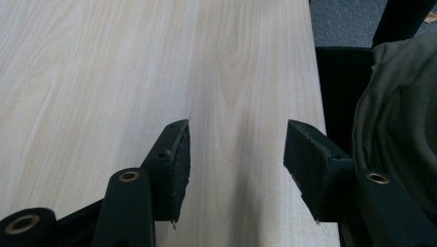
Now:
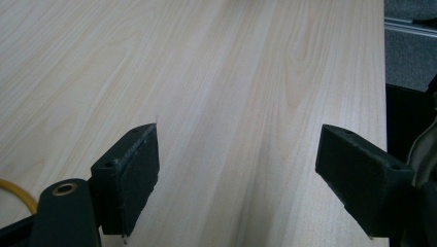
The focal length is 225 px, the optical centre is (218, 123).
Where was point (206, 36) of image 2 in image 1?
[134, 46]
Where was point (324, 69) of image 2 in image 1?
[256, 57]
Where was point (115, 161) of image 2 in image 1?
on the gripper
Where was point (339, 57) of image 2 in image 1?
[270, 41]
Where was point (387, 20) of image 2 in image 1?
out of view
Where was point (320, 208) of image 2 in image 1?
[270, 201]
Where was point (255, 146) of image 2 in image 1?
[200, 154]
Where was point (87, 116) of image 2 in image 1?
[22, 163]
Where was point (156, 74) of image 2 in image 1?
[88, 100]
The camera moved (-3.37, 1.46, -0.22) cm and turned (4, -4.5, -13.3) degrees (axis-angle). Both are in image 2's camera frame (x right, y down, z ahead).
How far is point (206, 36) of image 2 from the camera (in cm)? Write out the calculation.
In image 1: (134, 46)
Lens distortion: small
Without the rotation = (134, 46) rotated by (-4, 4.5, 13.3) degrees = (172, 50)
Shift in x = 172 - 206 = -34 px
Pixels from centre = 172 - 218 = -46 px
Depth = (focal length · move right - pixels from centre · move ahead) / shift = (225 · (-3.37) - (-46) · (-0.22)) / (-34) = (-758.25 - 10.12) / (-34) = -768.37 / (-34) = 22.6 cm
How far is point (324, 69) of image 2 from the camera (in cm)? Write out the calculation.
In image 1: (256, 57)
Lens distortion: small
Without the rotation = (256, 57) rotated by (-4, 4.5, 13.3) degrees = (286, 85)
Shift in x = 286 - 324 = -38 px
Pixels from centre = 286 - 218 = 68 px
Depth = (focal length · move right - pixels from centre · move ahead) / shift = (225 · (-3.37) - 68 · (-0.22)) / (-38) = (-758.25 - (-14.96)) / (-38) = -743.29 / (-38) = 19.6 cm
